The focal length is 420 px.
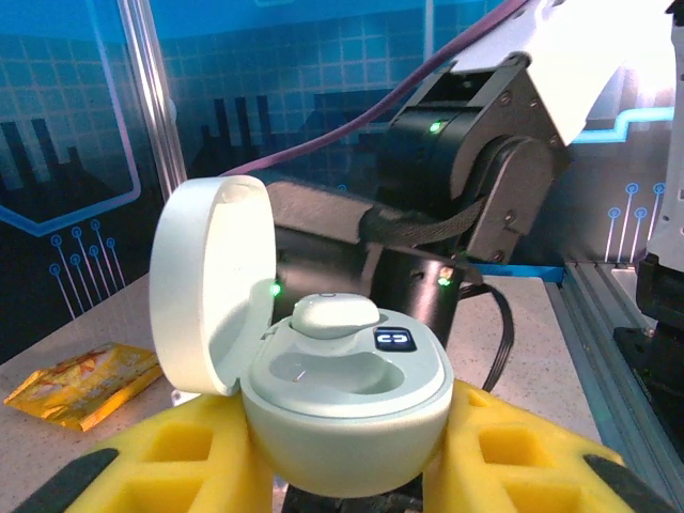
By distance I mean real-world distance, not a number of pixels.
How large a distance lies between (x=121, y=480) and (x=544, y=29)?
0.215 m

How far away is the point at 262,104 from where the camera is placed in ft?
2.424

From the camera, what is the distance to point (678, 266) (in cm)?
34.6

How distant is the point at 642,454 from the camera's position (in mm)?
350

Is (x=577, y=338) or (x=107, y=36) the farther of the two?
(x=107, y=36)

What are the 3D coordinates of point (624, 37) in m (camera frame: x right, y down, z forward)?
(0.135, -0.104, 0.196)

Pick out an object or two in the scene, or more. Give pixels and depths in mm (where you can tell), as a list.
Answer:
- pale-green charging case [353, 410]: 61 mm
- lid [204, 278]

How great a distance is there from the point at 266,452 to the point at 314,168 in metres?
0.716

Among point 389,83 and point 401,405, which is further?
point 389,83

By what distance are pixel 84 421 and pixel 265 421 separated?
0.427m

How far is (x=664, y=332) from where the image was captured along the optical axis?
0.393 meters

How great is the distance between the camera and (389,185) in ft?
0.728

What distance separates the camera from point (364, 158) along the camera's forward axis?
2.383ft

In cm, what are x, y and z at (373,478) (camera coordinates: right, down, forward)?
(0.5, 3.5, 6.5)

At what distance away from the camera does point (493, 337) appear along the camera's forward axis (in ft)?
1.692

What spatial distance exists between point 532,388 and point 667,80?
1.564ft

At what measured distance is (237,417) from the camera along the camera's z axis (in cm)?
6.9

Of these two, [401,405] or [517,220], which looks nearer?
[401,405]
